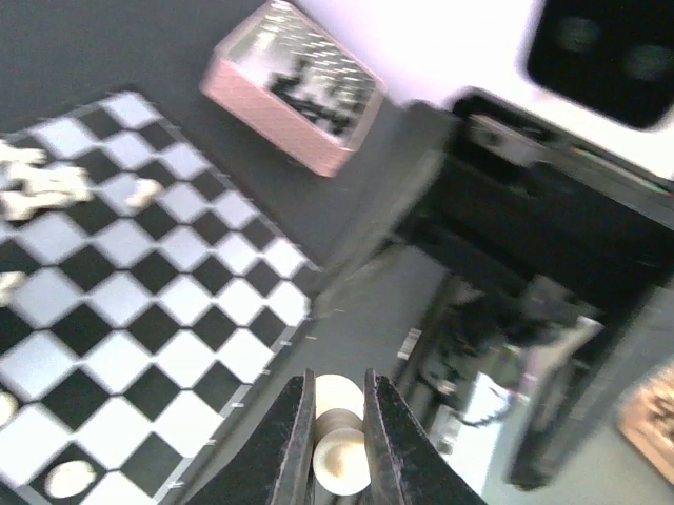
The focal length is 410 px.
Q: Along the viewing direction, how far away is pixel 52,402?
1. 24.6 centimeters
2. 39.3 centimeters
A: 1.
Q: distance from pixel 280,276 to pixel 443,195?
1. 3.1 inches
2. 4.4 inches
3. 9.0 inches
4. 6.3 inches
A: 3.
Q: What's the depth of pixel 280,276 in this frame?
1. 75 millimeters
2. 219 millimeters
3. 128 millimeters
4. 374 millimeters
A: 4.
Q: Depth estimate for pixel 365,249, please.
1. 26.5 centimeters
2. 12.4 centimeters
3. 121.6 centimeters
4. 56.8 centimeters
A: 2.
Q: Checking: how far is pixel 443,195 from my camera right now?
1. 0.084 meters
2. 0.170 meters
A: 2.
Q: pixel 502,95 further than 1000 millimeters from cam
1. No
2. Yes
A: 1.
